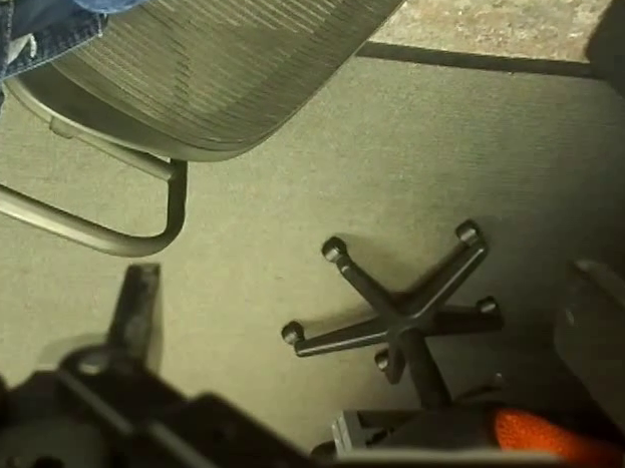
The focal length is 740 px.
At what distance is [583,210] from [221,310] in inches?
37.78

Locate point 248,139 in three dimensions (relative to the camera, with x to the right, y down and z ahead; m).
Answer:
(-0.091, -0.132, 1.020)

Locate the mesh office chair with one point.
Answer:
[263,1]

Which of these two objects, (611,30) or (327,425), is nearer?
(611,30)

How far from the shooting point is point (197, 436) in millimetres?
91

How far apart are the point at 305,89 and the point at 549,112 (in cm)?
86.3

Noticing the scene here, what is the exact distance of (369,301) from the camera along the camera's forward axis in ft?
6.485

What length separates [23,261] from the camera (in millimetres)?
1797

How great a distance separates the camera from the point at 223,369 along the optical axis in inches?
87.33

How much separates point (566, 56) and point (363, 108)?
41.0cm

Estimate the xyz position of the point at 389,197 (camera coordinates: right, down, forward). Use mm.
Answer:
(179, -88, 1796)

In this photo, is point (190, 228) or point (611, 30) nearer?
point (611, 30)

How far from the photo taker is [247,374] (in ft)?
7.430

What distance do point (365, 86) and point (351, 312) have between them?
2.524 ft

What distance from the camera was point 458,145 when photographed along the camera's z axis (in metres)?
1.703

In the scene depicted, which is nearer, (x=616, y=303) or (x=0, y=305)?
(x=616, y=303)

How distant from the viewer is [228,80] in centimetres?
95.5

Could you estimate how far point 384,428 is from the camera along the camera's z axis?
2.584m
